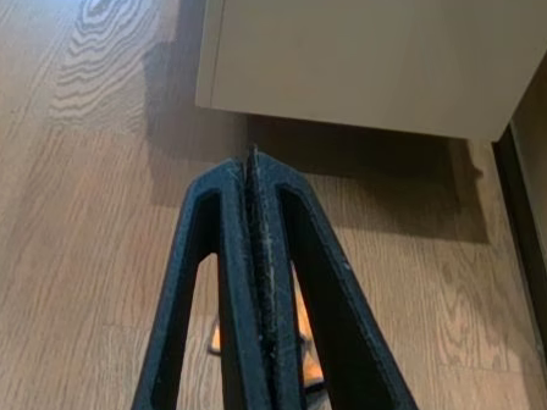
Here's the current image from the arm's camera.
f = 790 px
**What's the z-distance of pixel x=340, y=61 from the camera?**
919 millimeters

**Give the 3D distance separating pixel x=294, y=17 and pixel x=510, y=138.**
393 millimeters

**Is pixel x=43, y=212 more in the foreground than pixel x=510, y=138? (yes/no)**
yes

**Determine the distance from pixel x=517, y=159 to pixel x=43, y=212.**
618 millimeters

